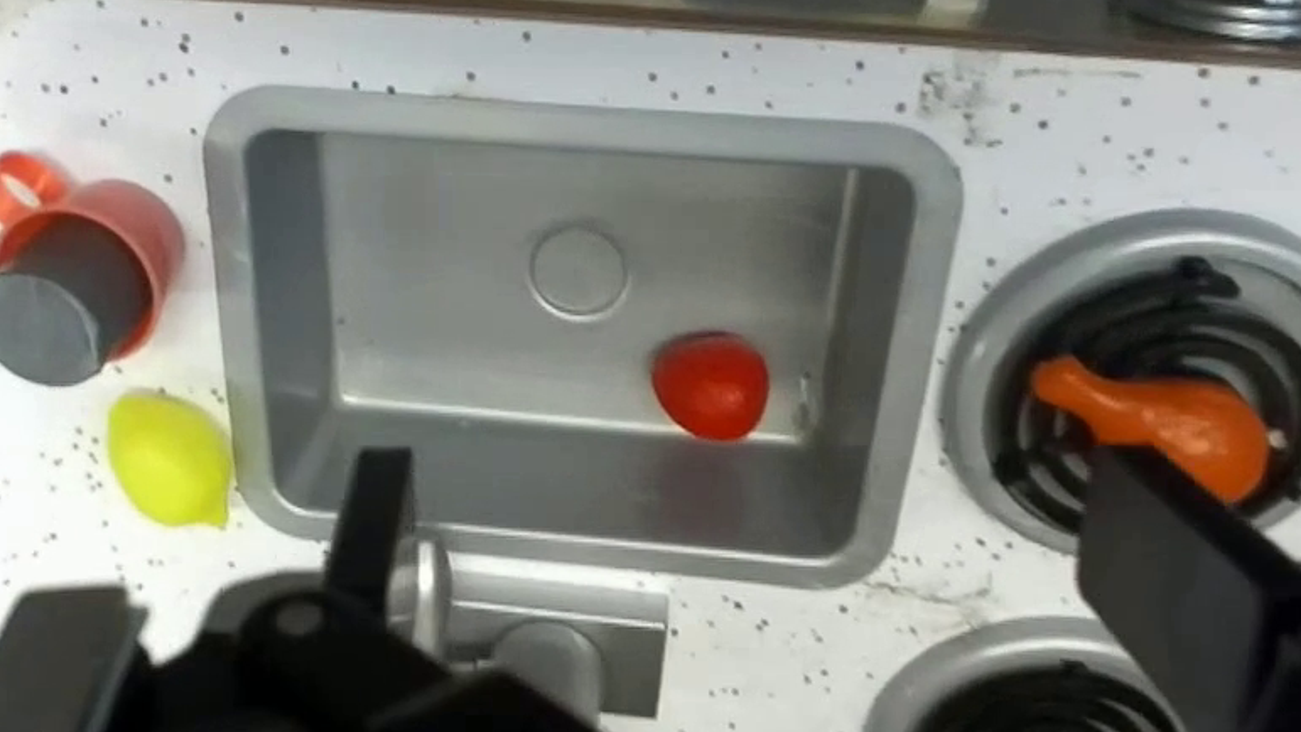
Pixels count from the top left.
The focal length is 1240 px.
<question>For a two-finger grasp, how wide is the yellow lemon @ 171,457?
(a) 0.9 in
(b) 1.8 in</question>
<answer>(b) 1.8 in</answer>
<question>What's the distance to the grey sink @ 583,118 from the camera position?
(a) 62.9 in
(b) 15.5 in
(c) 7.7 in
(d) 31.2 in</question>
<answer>(b) 15.5 in</answer>
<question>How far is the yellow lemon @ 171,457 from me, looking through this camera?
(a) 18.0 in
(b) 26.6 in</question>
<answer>(a) 18.0 in</answer>
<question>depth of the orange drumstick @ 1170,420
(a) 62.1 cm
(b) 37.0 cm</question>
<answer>(b) 37.0 cm</answer>
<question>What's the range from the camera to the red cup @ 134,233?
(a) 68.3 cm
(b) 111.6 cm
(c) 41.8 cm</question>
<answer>(c) 41.8 cm</answer>
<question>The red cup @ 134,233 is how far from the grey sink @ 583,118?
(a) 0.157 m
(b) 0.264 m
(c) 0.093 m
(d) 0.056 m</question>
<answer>(a) 0.157 m</answer>
